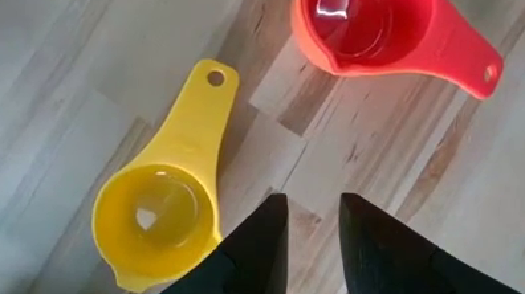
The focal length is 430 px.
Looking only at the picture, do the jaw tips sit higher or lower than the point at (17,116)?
Lower.
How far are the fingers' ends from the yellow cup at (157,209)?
Roughly 19.7 centimetres.
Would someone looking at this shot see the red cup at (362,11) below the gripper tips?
No.
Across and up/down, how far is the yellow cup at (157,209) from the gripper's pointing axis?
Left: 9.1 centimetres; down: 8.4 centimetres.
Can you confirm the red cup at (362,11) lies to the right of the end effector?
Yes.
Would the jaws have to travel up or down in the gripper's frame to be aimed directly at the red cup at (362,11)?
Up.
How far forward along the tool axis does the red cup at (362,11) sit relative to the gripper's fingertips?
Roughly 19.7 centimetres.
